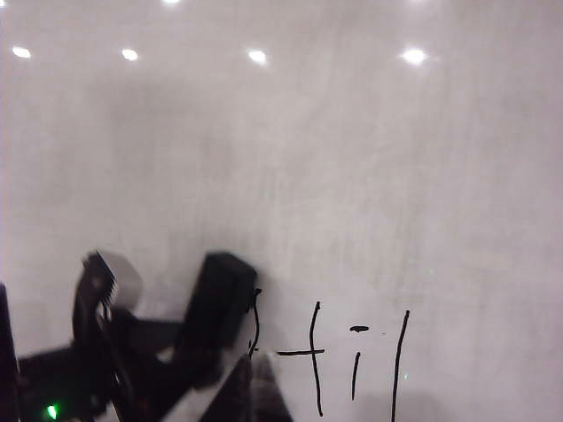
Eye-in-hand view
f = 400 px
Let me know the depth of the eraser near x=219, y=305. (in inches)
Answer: 14.0 inches, roughly.
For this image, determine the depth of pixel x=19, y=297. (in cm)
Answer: Its depth is about 50.4 centimeters.
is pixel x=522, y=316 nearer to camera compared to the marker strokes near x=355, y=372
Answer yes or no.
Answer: yes
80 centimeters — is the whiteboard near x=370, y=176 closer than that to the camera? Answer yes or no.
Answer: yes
